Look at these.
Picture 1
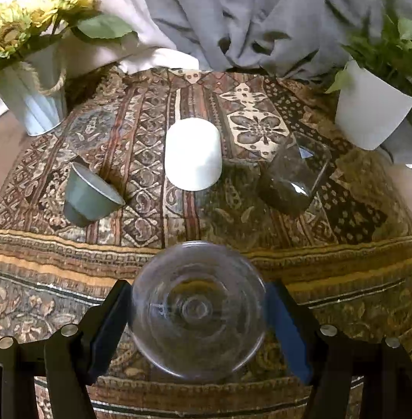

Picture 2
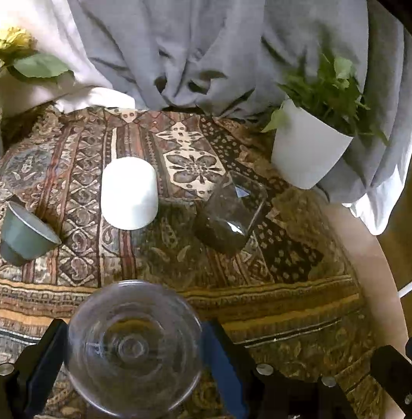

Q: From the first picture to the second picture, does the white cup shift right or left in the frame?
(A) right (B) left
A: B
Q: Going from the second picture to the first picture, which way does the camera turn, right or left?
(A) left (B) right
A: A
